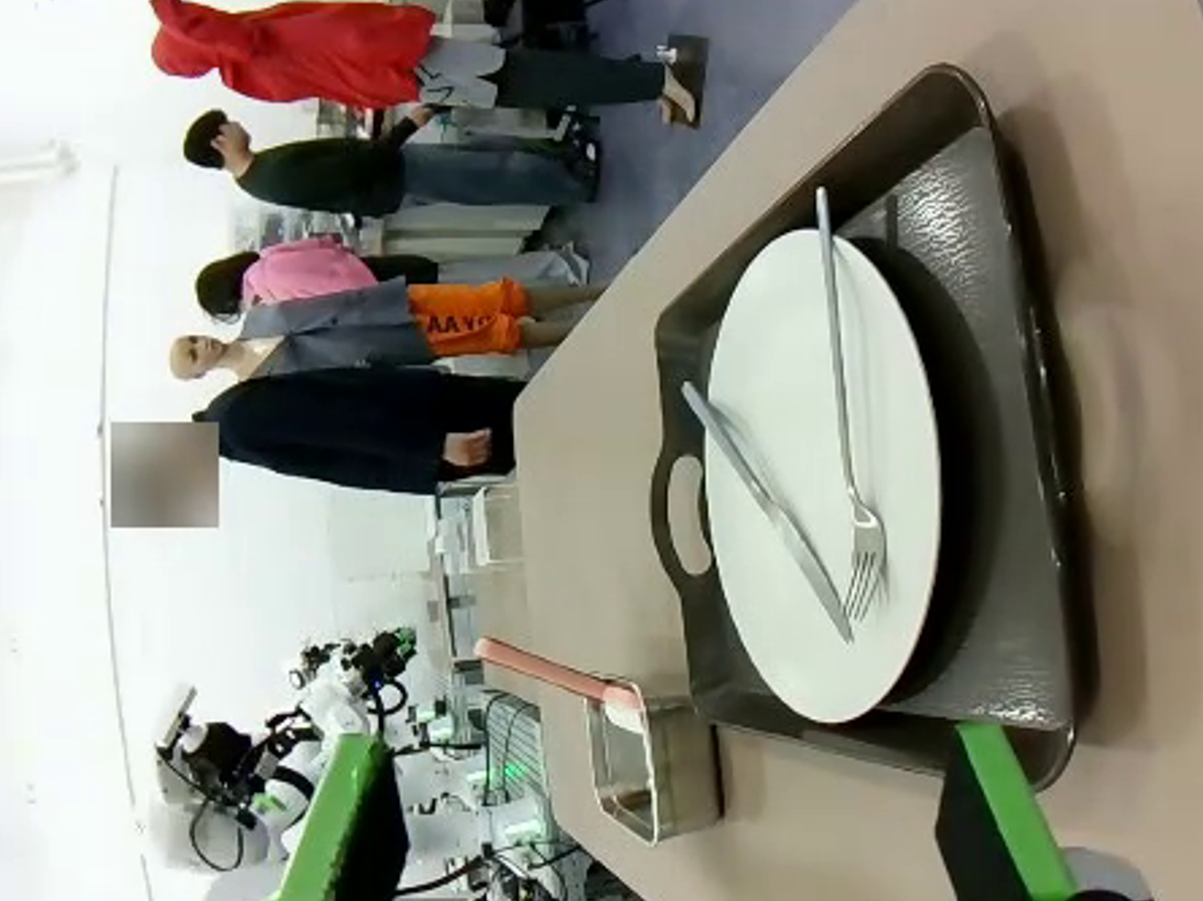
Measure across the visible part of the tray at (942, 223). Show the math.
Actual size ≈ 29.9 cm
Edge pixels: (832, 152), (889, 760)
Size in pixels = √((889 − 832)² + (760 − 152)²) = 611 px
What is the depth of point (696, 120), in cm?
266.4
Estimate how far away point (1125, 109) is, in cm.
31.1
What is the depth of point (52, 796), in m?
4.02
